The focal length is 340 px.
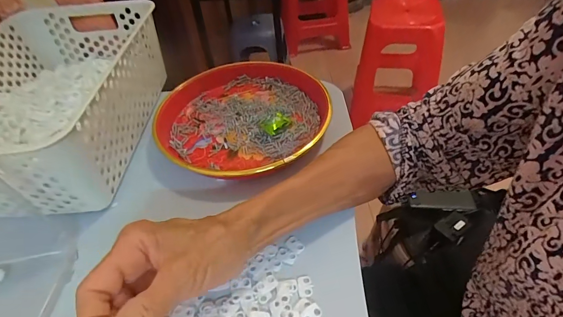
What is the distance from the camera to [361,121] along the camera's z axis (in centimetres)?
157.7

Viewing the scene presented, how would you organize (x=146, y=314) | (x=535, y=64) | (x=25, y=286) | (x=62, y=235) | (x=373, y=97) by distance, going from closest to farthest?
(x=146, y=314)
(x=535, y=64)
(x=25, y=286)
(x=62, y=235)
(x=373, y=97)

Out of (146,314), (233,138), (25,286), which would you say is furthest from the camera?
(233,138)

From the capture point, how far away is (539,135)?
24.6 cm

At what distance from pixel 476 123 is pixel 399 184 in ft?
0.292

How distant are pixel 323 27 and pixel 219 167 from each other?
84.23 inches

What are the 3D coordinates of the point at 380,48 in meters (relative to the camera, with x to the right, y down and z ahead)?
(0.382, -0.424, 1.297)

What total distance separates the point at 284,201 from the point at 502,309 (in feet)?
0.733

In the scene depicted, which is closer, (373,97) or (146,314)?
(146,314)

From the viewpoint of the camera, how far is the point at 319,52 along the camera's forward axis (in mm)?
2393

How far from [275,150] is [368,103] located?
123.5 centimetres

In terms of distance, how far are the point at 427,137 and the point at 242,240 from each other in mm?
206

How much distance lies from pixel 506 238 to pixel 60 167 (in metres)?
0.416

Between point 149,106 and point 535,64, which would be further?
point 149,106

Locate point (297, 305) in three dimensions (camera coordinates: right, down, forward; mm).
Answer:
(13, 122, 277)

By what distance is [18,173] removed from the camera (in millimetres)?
305

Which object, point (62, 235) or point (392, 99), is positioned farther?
point (392, 99)

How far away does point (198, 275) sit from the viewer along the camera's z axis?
220mm

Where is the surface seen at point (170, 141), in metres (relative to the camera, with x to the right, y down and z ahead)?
(-0.141, -0.022, 0.431)

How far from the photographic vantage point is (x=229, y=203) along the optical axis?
369 mm

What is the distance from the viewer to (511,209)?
29.4 centimetres

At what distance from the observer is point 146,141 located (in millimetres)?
448

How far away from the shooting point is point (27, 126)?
35.0cm
